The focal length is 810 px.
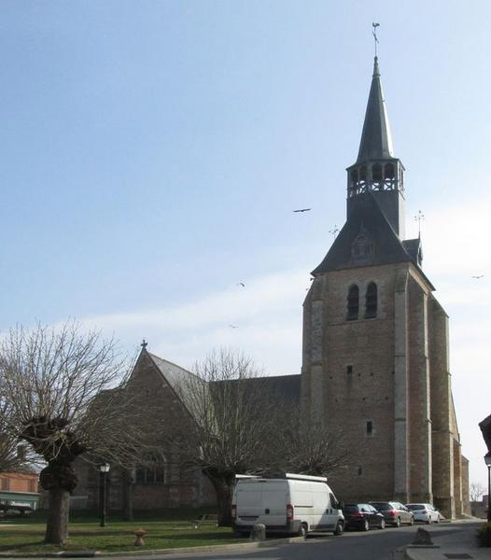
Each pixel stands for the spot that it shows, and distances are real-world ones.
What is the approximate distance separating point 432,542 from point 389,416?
2537 centimetres

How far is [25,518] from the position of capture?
1775 inches

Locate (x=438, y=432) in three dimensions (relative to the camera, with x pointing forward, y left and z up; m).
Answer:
(51.16, -12.16, -9.63)

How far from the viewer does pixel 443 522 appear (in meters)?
44.9

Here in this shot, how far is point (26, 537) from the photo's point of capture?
83.4ft

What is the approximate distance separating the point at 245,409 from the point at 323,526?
1062 cm

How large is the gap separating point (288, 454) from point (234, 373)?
4941mm

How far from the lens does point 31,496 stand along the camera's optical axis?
183 ft

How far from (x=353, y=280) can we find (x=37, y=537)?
32.6 m

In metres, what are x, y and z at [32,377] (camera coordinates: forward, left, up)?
(25.75, 6.77, -3.10)

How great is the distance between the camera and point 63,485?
929 inches

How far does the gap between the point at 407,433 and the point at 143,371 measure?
16797 mm

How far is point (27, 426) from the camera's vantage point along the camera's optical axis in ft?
77.8

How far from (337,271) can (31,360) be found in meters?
30.7

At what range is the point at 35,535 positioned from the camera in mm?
26500

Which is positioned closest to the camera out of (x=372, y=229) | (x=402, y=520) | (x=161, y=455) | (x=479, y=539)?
(x=479, y=539)

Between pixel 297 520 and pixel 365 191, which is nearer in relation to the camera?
pixel 297 520

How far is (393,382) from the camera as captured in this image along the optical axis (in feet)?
165

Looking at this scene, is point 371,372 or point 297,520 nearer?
point 297,520

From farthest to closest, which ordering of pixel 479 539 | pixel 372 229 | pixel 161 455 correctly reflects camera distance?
1. pixel 372 229
2. pixel 161 455
3. pixel 479 539

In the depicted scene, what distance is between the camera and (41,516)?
4581 centimetres

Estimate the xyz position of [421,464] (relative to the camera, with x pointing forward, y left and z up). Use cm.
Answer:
(4841, -1050, -1101)

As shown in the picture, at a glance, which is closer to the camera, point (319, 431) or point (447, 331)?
point (319, 431)
